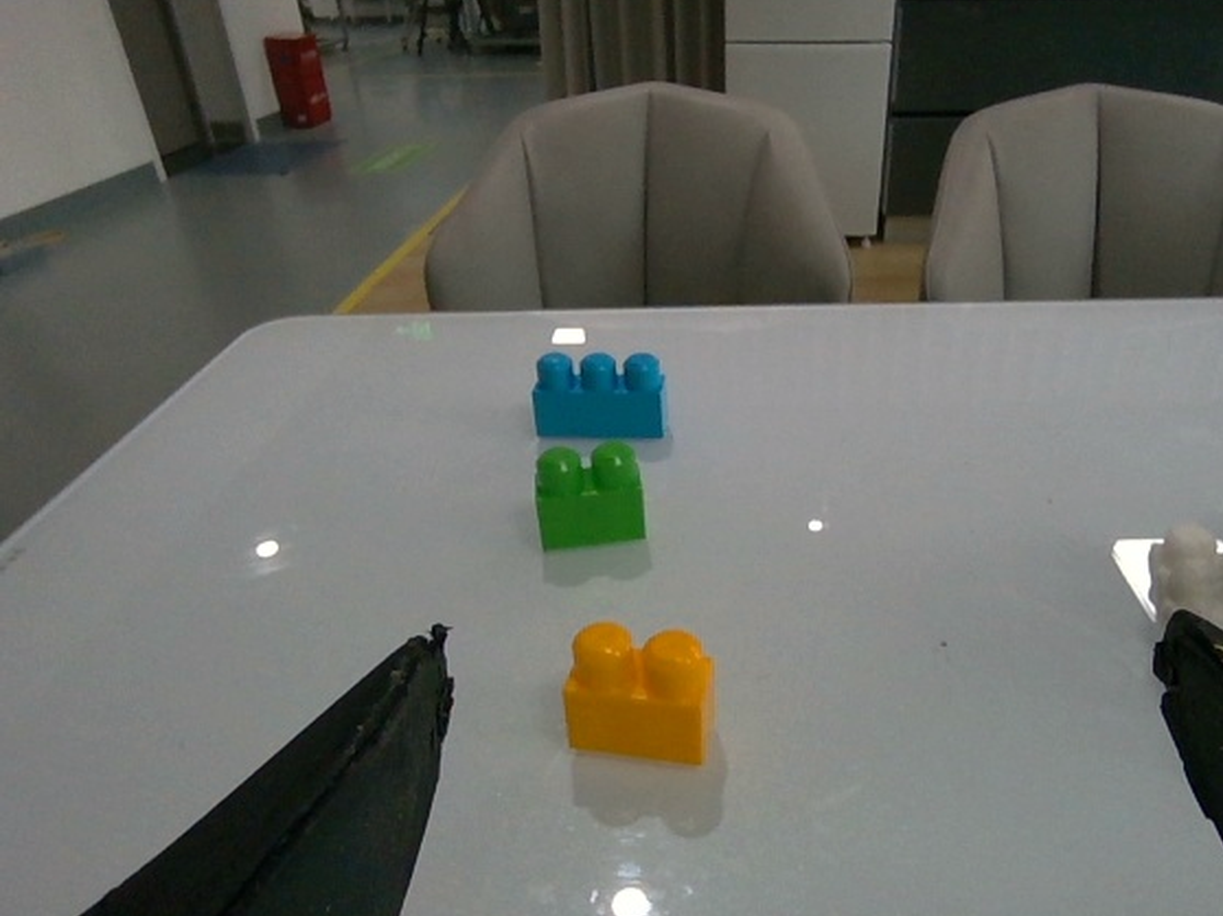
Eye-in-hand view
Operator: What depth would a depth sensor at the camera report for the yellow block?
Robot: 0.382 meters
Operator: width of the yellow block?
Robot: 0.066 meters
